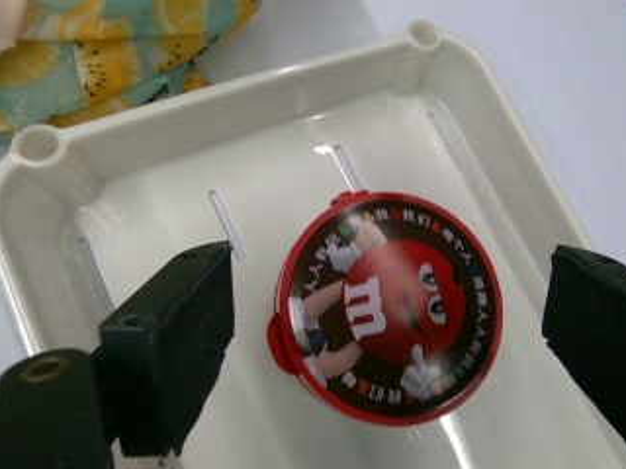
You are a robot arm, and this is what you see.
From the viewpoint, the spot at column 12, row 102 is farther than the round red candy tin near column 384, row 309 by approximately 1.9 in.
The segment joining the tray wall near column 227, row 96 and the round red candy tin near column 384, row 309 has a length of 4.3 in.
In this image, the spot at column 222, row 163 is behind the tray wall near column 227, row 96 by roughly 1.1 in.
The range from the camera to the spot at column 419, row 77 is 8.4 in.
In this image, the depth of the spot at column 380, row 446 is roughly 6.9 in.
Out of the spot at column 257, row 241 and the spot at column 576, row 368, the one further from the camera is the spot at column 257, row 241.
